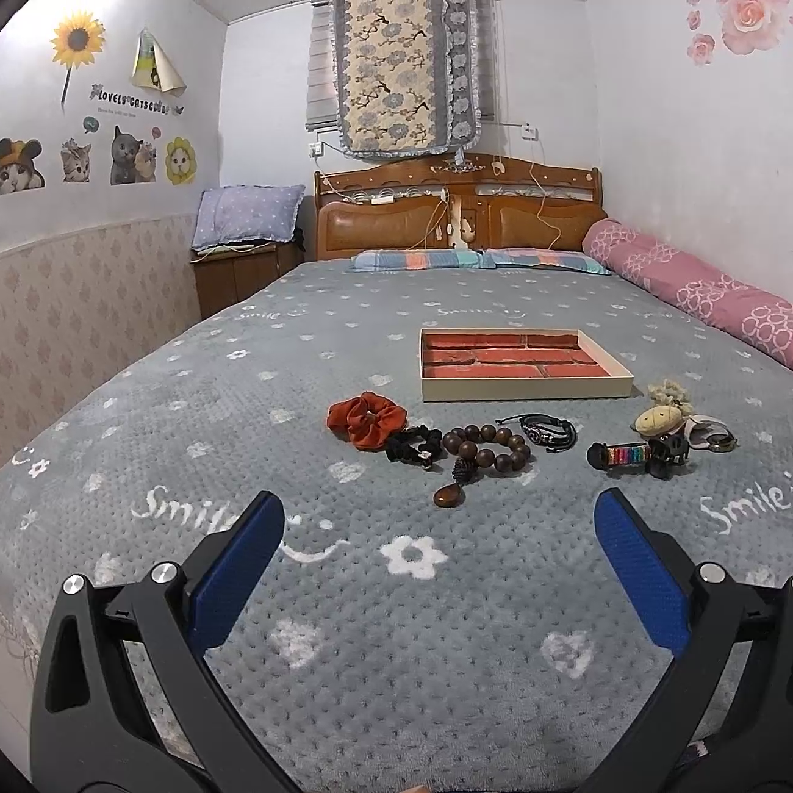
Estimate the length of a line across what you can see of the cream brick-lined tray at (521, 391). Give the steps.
True span ~ 34.9 cm
Opposite edges: (419, 365), (621, 365)
Apparent span = 621 - 419 = 202 px
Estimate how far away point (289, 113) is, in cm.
183.0
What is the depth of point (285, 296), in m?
1.226
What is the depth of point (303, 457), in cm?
40.6
